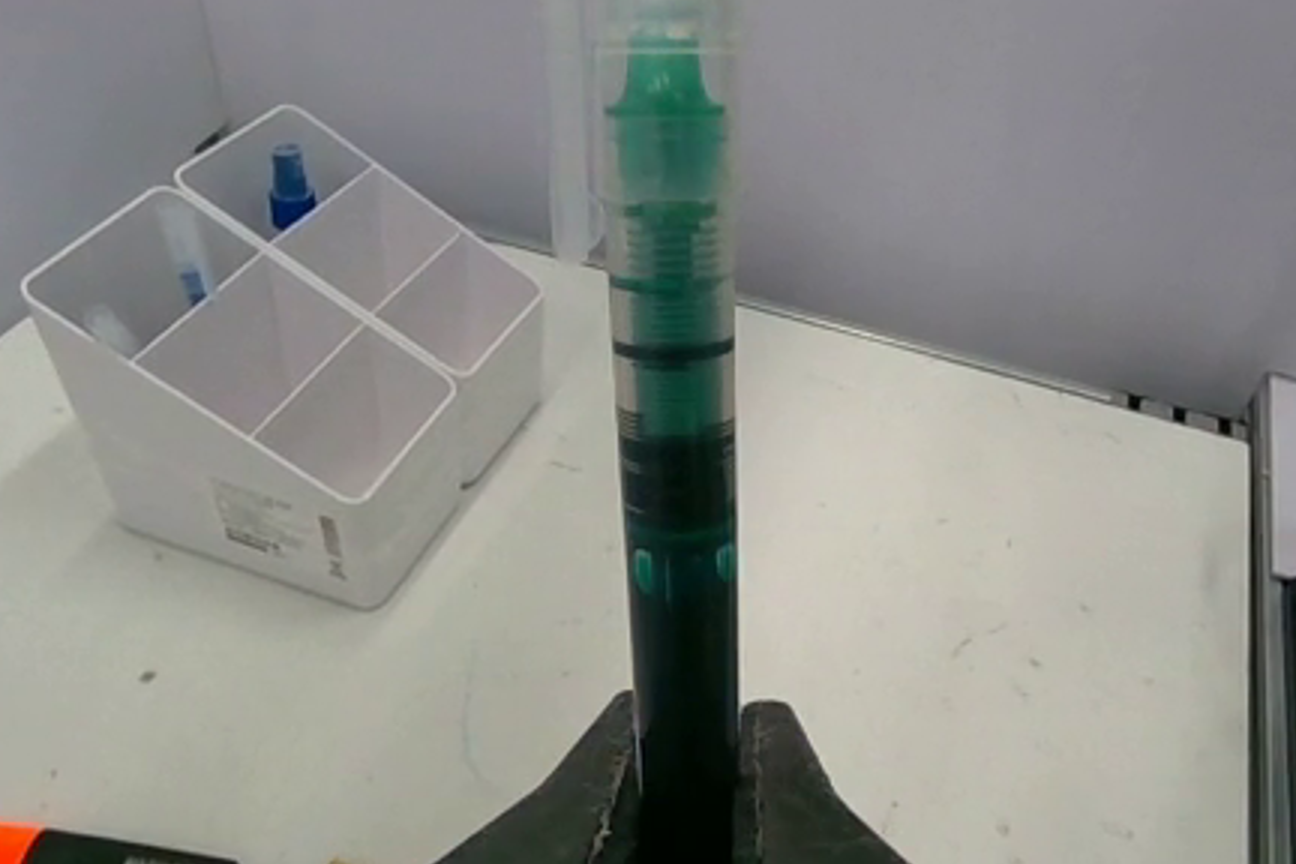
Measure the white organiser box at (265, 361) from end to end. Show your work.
True span: about 22.0 cm
Edge pixels: (137, 530), (401, 184)
Span in pixels = sqrt((401 - 137)^2 + (530 - 184)^2) = 435 px
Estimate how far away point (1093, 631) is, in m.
0.598
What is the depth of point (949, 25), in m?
0.662
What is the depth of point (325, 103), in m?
0.808
